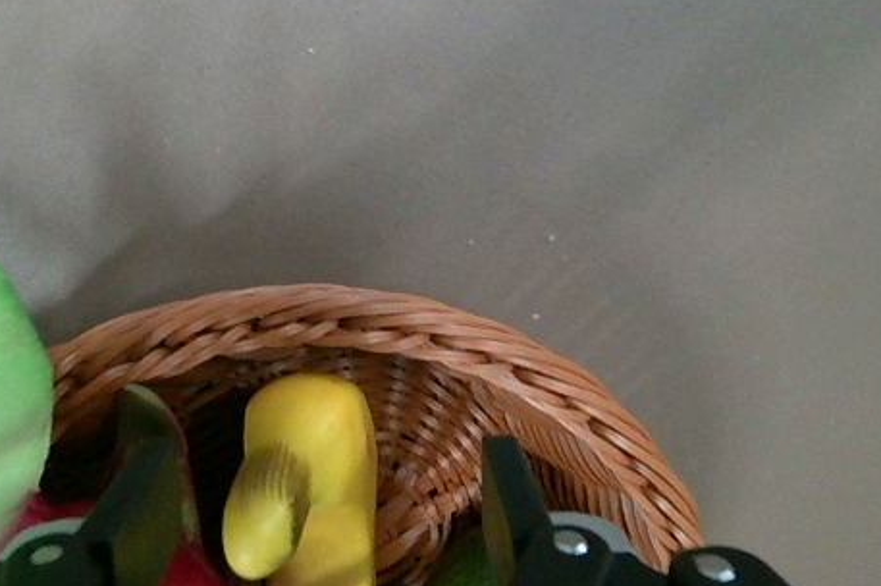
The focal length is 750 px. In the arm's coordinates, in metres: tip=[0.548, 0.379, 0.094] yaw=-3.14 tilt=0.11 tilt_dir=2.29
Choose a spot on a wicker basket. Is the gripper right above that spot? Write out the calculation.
Wicker basket: at (396, 319)
Where the gripper would land: (327, 412)
Error right in the image ~ 0.018 m
Error up in the image ~ 0.022 m
Image right, in the arm's axes = (cos(yaw), sin(yaw)) = (cos(-3.14), sin(-3.14)) = (-1.000, -0.002)
Image up, in the arm's axes = (-sin(yaw), cos(yaw)) = (0.002, -1.000)
Move = error right * image right + error up * image up = 0.018 * (-1.000, -0.002) + 0.022 * (0.002, -1.000) = (-0.018, -0.022) m
New position = tip + move = (0.548, 0.379) + (-0.018, -0.022) = (0.530, 0.357) m
Distance to move = sqrt((-0.018)**2 + (-0.022)**2) = 0.028 m
Lined up (within 0.02 m)? 0.028 >= 0.02, so no
